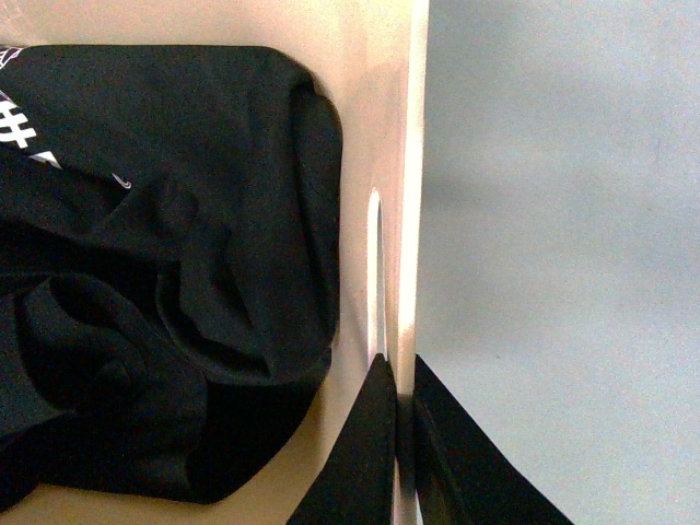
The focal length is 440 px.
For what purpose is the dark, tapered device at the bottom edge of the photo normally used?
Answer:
Gripping objects
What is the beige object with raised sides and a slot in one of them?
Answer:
A bin or box
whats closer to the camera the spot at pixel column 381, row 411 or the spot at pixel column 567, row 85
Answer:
the spot at pixel column 381, row 411
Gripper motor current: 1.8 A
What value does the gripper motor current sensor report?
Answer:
1.8 A
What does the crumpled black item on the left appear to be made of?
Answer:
Fabric
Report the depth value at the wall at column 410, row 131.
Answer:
2.8 inches
